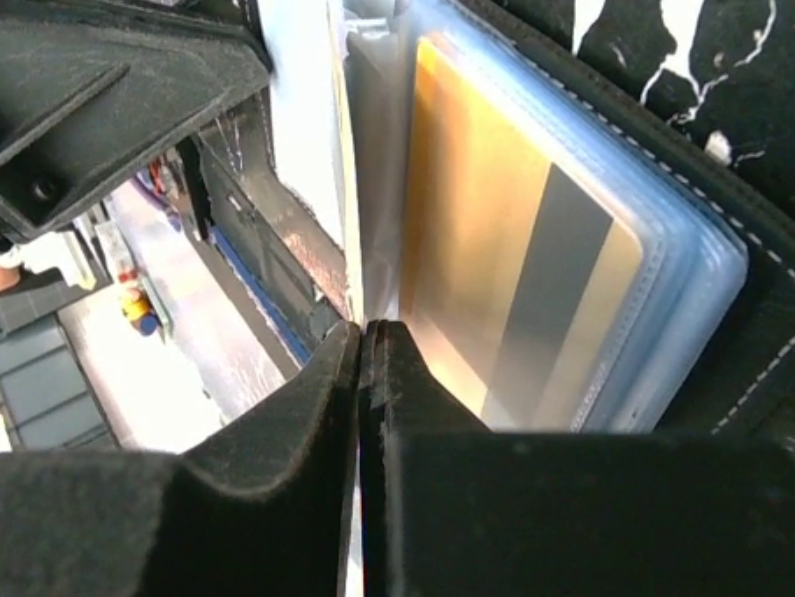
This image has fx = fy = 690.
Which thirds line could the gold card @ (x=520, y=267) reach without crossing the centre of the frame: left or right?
right

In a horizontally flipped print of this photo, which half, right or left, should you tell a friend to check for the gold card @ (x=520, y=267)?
left

